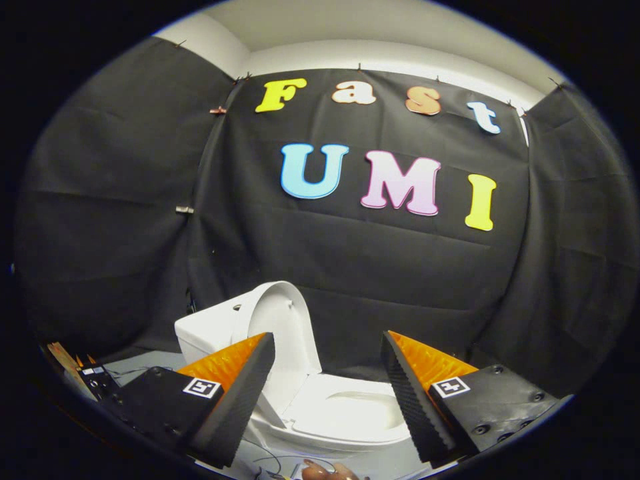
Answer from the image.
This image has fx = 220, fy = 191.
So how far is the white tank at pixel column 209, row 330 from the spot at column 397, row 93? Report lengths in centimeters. 151.4 cm
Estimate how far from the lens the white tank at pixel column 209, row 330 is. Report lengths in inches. 12.3 in
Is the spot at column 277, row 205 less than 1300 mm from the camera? Yes
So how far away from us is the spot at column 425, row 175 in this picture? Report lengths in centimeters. 85.4 cm
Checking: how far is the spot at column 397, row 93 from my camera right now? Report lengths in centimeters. 97.1 cm
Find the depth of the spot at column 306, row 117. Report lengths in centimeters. 104.9 cm
